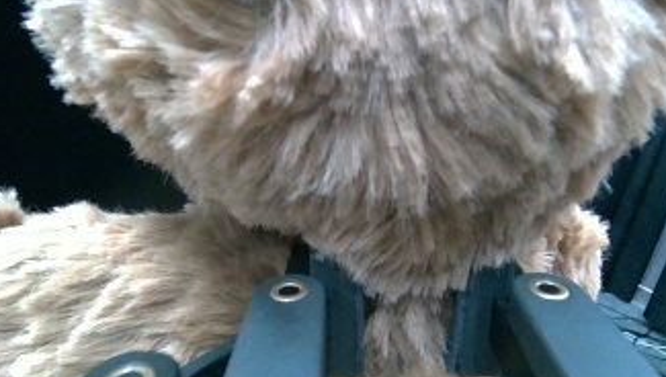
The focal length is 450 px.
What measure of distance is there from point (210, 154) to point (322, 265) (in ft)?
0.084

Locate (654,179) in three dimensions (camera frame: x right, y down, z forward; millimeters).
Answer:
(1380, -40, 1823)

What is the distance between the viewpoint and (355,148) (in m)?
0.059

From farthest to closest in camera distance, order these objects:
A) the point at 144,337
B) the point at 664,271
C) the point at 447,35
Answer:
the point at 664,271, the point at 144,337, the point at 447,35

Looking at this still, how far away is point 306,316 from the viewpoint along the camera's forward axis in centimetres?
6.5

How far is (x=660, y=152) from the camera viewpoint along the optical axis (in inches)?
70.60

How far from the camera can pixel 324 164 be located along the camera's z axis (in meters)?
0.061

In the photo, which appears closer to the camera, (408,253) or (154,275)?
(408,253)

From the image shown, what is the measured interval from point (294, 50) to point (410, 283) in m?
0.040

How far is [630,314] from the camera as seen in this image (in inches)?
74.94

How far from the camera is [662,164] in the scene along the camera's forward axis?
1791 millimetres

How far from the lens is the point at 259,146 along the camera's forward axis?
0.199ft

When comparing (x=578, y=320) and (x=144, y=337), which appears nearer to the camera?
(x=578, y=320)

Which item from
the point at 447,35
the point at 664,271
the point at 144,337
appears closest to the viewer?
the point at 447,35

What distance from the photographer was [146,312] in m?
0.089

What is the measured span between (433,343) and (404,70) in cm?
4.9

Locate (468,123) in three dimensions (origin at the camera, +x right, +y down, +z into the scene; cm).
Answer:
(1.7, -0.8, 5.6)

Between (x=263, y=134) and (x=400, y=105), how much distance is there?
1.8 cm

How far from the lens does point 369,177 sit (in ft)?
0.199

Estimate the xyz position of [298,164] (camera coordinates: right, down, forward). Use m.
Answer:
(-0.005, -0.003, 0.061)
